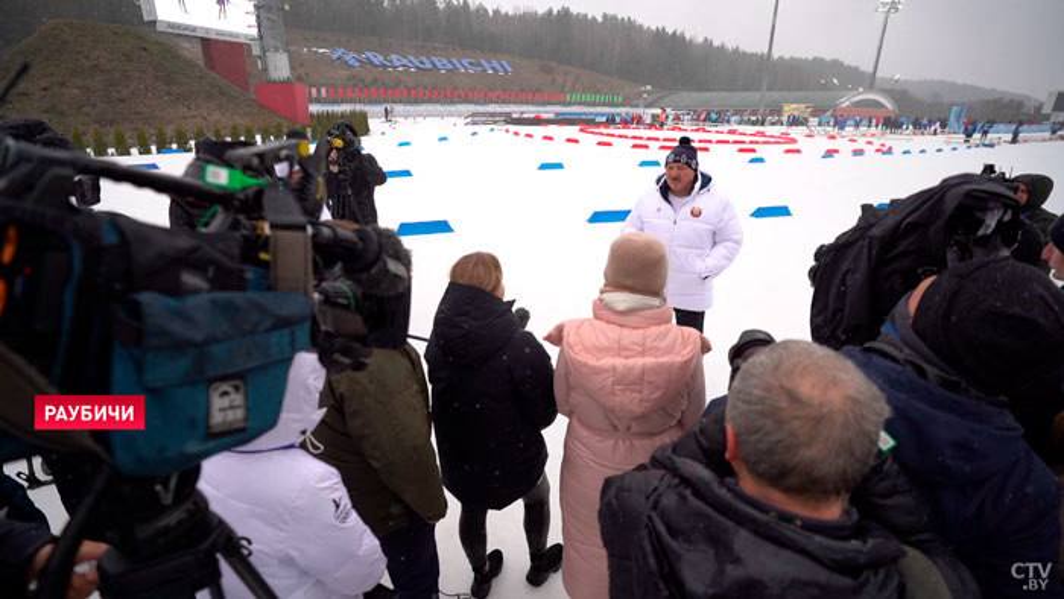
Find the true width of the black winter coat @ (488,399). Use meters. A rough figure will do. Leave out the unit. 0.4
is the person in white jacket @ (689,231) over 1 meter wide no
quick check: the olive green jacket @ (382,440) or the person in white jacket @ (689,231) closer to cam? olive green jacket
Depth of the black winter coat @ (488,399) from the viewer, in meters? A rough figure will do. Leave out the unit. 2.0
